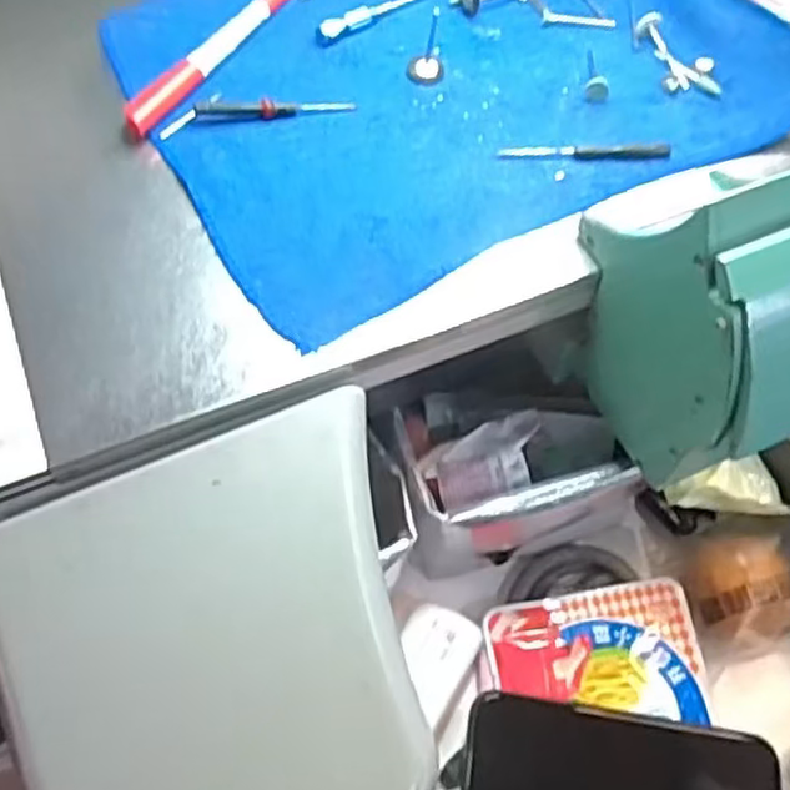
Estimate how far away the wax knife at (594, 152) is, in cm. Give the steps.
Edges: (496, 154), (671, 150)
Real size parallel to the image plane: about 8.3 cm
Apparent size = sqrt((671 - 496)^2 + (154 - 150)^2) = 175 px
Focal length: about 850 px
Distance = focal length * real size / apparent size = 850 * 8.3 / 175 = 40.3 cm
